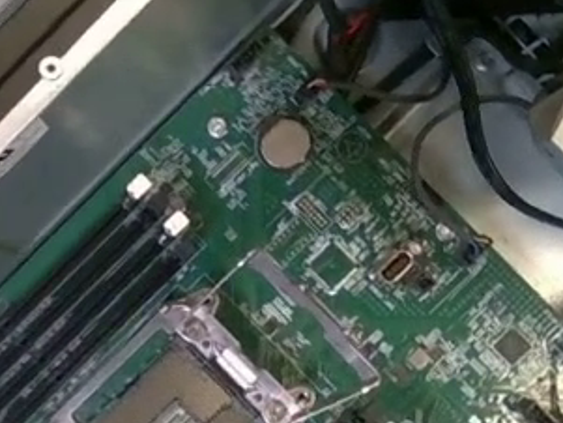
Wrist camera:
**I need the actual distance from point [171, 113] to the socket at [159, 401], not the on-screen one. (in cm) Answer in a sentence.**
The distance from point [171, 113] to the socket at [159, 401] is 11.6 centimeters.

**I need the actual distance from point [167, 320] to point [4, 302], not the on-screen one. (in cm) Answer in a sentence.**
The distance from point [167, 320] to point [4, 302] is 6.8 centimeters.

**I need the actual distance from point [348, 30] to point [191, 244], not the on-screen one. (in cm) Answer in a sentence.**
The distance from point [348, 30] to point [191, 244] is 10.0 centimeters.

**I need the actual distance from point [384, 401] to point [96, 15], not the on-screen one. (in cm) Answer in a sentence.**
The distance from point [384, 401] to point [96, 15] is 20.6 centimeters.

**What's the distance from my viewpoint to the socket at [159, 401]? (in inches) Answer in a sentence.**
Seen from the camera, the socket at [159, 401] lies at a depth of 11.2 inches.

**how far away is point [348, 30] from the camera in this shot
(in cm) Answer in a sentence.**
The distance from the camera to point [348, 30] is 29.5 centimeters.

